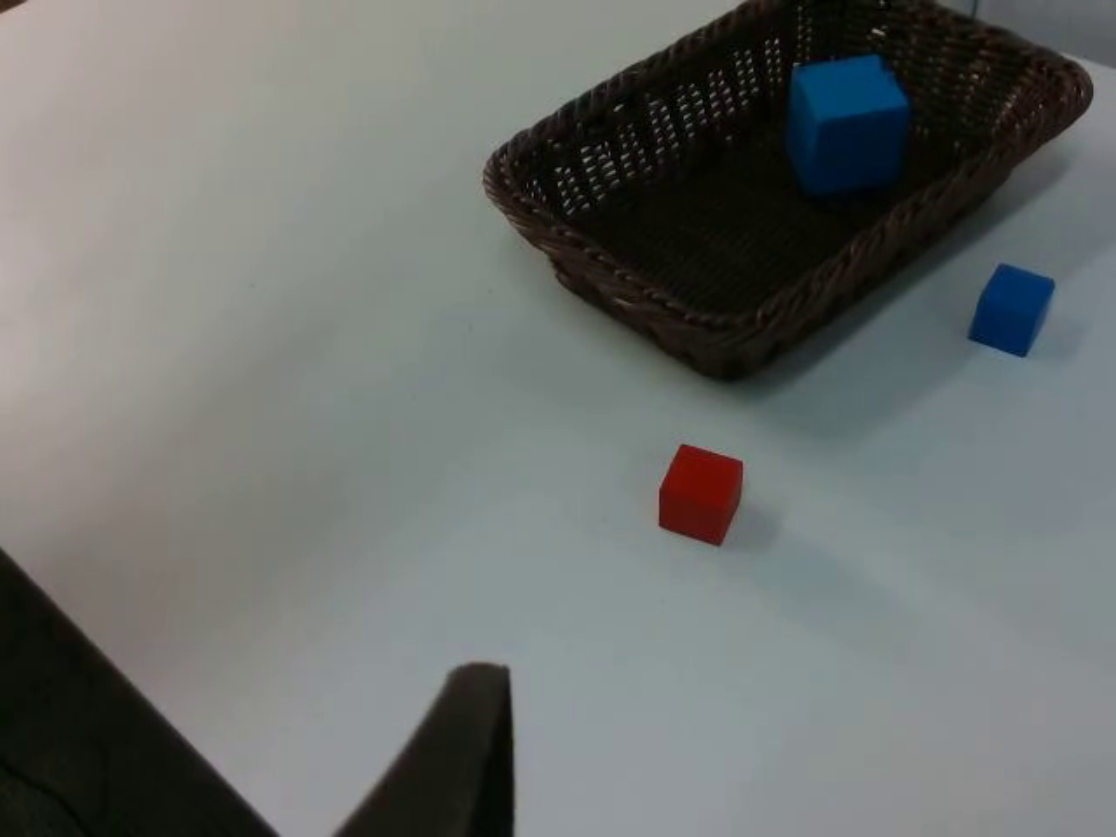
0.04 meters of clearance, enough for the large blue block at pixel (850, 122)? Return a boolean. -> False
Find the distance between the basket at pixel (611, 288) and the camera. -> 50.3 centimeters
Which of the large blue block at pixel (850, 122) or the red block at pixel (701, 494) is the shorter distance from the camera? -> The red block
